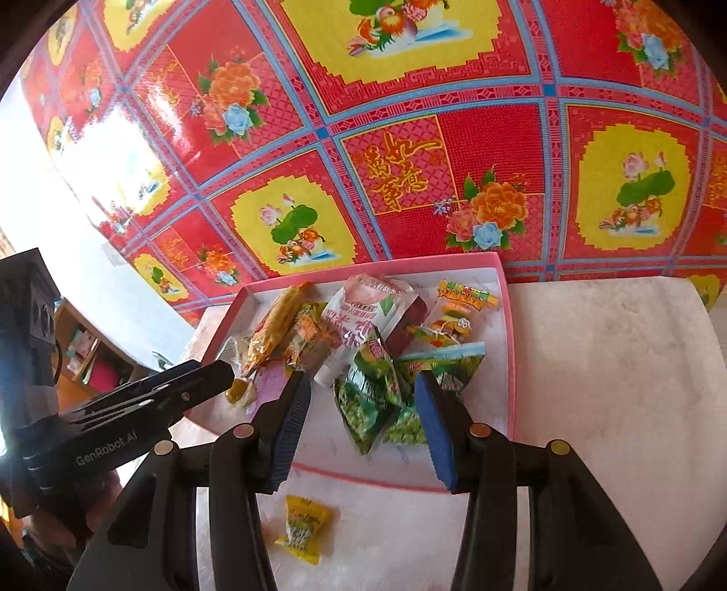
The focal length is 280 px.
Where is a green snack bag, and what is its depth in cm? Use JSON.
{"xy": [367, 393], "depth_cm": 16.0}
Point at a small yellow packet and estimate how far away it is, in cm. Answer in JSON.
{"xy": [306, 516], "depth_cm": 14.1}
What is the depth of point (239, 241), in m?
0.263
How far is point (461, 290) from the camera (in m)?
0.203
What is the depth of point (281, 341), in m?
0.237
